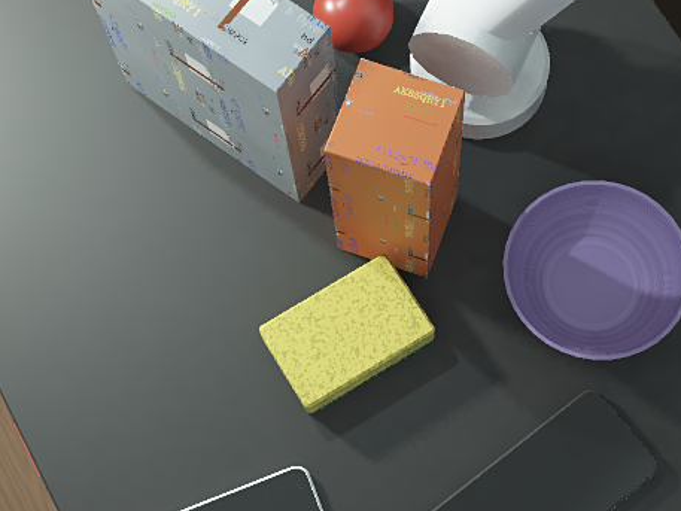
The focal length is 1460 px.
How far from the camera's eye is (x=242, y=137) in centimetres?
108.2

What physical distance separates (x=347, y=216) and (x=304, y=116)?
7.8 centimetres

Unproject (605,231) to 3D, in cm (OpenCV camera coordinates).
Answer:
(20.1, -1.8, 110.3)

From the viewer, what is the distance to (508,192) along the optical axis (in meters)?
1.13

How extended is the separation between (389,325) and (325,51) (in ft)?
0.70

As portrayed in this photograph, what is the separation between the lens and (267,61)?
0.95 m

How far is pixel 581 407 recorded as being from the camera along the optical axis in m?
1.06

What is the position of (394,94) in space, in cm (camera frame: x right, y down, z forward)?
(3.5, -10.4, 94.5)

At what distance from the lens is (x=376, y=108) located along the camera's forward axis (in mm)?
943

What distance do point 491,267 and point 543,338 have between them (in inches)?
3.42

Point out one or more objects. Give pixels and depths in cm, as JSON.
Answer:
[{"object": "box", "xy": [213, 45], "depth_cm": 95.2}, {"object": "sponge", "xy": [347, 334], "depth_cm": 106.7}]

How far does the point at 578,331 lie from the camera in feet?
3.55

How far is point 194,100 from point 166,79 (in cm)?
2.7

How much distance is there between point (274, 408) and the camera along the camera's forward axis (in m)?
1.08

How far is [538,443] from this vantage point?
3.461ft
